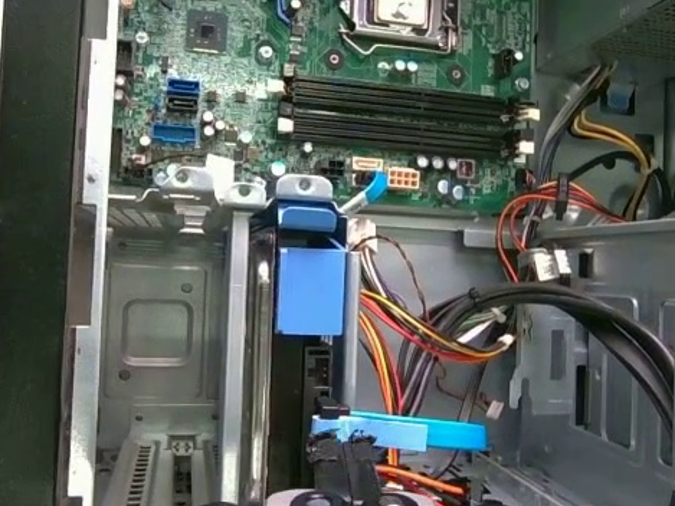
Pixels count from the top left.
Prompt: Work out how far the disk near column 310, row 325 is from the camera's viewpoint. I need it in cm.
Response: It's roughly 17.4 centimetres from the lens.

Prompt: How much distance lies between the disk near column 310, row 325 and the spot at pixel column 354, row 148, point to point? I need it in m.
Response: Roughly 0.173 metres in a straight line.

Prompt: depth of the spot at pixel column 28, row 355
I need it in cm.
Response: It's roughly 13.8 centimetres from the lens.

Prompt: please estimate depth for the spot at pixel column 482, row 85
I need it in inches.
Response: 13.8 inches from the camera.

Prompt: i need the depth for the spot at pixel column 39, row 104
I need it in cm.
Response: About 14.0 centimetres from the camera.

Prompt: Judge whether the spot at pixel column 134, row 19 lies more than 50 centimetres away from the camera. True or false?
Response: False.

